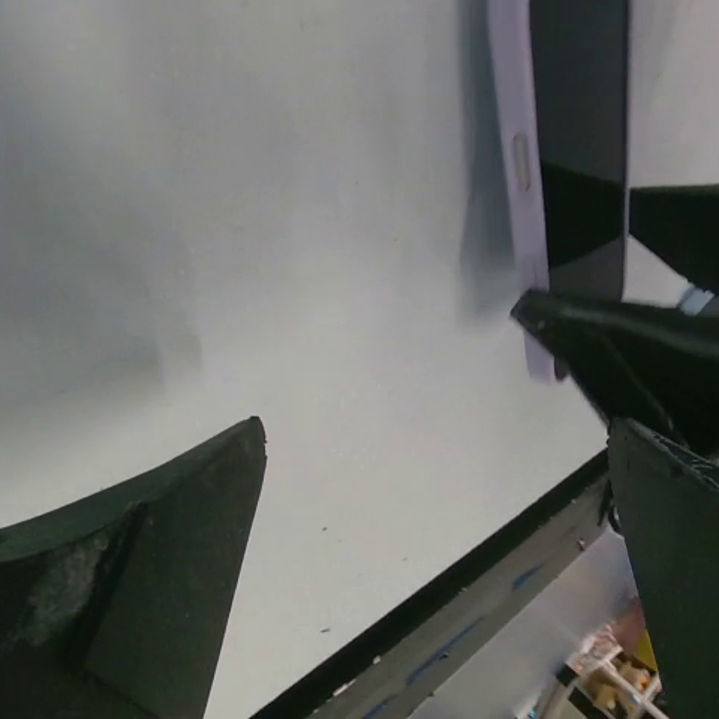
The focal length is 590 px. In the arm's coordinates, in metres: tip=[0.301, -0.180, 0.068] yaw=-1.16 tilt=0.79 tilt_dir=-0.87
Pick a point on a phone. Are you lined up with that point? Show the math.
Phone: pixel (560, 51)
Where the gripper would land, going straight down: (301, 334)
Gap right in the picture ≈ 0.094 m
Gap up in the picture ≈ 0.070 m
Picture right, in the arm's axes = (cos(yaw), sin(yaw)) = (cos(-1.16), sin(-1.16)) = (0.399, -0.917)
Picture up, in the arm's axes = (-sin(yaw), cos(yaw)) = (0.917, 0.399)
Move = gap right × picture right + gap up × picture up = 0.094 × (0.399, -0.917) + 0.070 × (0.917, 0.399) = (0.102, -0.058) m
Target = tip + move = (0.301, -0.180) + (0.102, -0.058) = (0.403, -0.238) m
Distance to move = √(0.102² + (-0.058)²) = 0.117 m
Lined up (within 0.02 m)? 0.117 ≥ 0.02, so no
